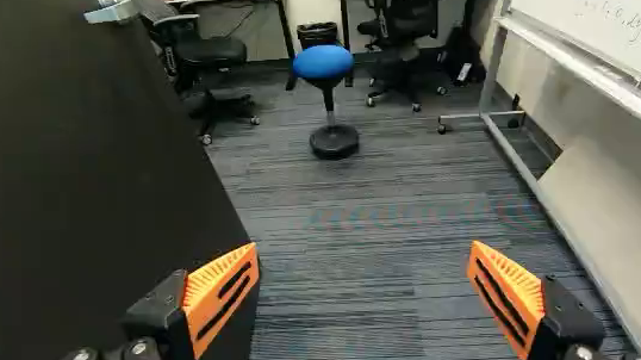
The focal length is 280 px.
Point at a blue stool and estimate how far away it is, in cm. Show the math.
Position in the image: (323, 66)
Endpoints: (322, 45), (329, 157)
Apparent size = √((329 − 322)² + (157 − 45)²) = 112 px
Actual size ≈ 60.9 cm
Distance = focal length × actual size / apparent size = 280 × 60.9 / 112 = 152.2 cm
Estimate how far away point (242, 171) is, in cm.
175.2
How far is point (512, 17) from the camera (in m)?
1.40
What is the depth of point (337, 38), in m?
2.81
